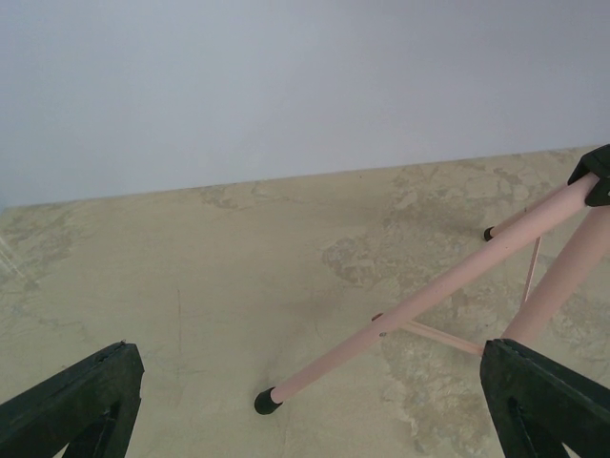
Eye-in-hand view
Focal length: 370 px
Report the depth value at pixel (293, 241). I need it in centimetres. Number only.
49.5
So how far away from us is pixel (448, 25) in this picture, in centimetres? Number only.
46.9
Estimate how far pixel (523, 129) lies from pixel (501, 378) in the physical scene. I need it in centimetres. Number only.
64.1
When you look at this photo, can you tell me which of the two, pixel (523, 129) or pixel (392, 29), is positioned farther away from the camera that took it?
pixel (523, 129)
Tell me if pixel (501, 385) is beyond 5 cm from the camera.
Yes
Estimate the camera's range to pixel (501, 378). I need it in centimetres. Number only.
8.6
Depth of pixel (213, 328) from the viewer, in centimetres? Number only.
40.4
